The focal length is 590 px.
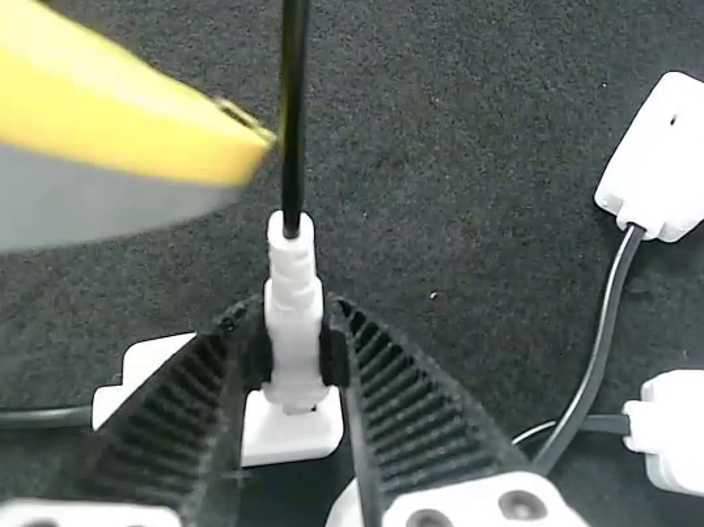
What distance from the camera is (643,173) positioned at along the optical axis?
165 millimetres

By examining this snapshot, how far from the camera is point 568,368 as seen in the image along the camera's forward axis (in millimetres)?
158

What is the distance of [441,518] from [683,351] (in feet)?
0.37

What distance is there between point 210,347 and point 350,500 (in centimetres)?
5.4

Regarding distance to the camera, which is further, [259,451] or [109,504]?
[259,451]

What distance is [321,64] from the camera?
0.20 metres

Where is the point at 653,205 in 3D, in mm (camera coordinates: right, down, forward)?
(82, -16, 165)

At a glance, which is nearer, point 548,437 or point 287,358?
point 287,358

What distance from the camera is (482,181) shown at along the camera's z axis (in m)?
0.18

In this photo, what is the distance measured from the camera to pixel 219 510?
8.8cm

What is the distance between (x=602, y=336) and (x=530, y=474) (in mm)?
86

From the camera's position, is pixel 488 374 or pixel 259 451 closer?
pixel 259 451

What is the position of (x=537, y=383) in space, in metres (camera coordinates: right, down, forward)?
(0.048, 0.031, 0.156)

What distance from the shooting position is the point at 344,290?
16.4cm

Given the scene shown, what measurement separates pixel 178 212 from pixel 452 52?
0.15 meters

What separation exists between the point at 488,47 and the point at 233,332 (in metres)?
0.14

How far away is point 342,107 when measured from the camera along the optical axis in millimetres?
188

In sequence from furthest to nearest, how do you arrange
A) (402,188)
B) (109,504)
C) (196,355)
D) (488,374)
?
(402,188) > (488,374) > (196,355) > (109,504)

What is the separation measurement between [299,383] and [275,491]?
0.107 ft

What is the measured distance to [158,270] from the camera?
0.537 feet

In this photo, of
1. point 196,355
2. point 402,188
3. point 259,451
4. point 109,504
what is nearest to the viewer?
point 109,504

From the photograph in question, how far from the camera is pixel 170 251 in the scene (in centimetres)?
16.6

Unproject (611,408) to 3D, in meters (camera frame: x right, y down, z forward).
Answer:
(0.066, 0.037, 0.155)
